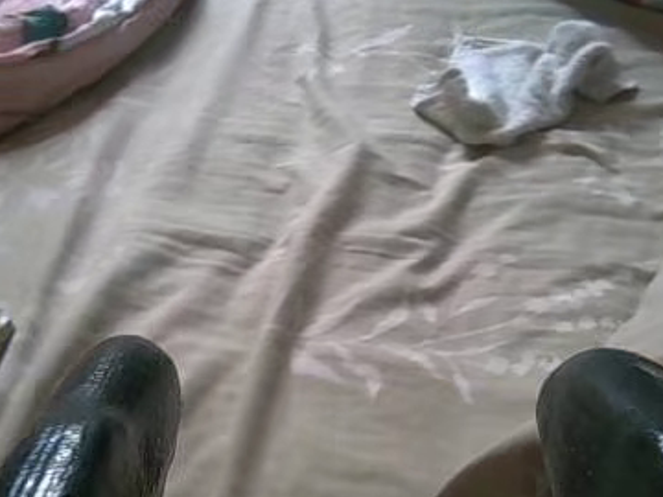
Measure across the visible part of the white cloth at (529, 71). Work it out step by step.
Actual size ≈ 17.2 cm
Opposite edges: (424, 118), (605, 38)
Size in the image = √((605 − 424)² + (118 − 38)²) = 198 px
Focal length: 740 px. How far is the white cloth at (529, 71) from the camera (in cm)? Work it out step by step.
Depth = focal length × actual size / size in the image = 740 × 17.2 / 198 = 64.3 cm
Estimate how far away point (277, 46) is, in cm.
75.1
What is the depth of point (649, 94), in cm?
64.2
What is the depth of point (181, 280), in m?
0.545
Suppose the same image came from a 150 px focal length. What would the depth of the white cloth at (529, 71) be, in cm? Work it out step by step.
Depth = focal length × actual size / size in the image = 150 × 17.2 / 198 = 13.0 cm
